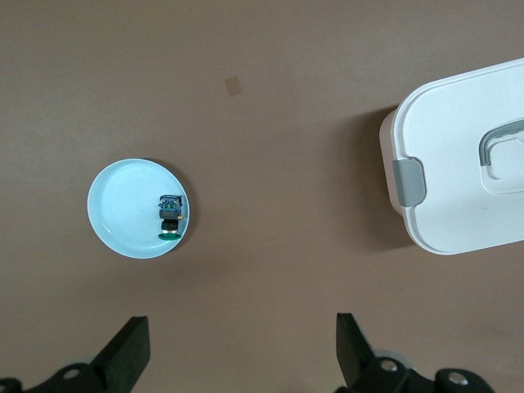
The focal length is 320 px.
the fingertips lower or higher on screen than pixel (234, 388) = Higher.
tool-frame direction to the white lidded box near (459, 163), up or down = Up.
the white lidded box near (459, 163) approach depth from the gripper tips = 0.255 meters.
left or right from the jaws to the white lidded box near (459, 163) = Right.
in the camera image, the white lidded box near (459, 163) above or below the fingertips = Above.
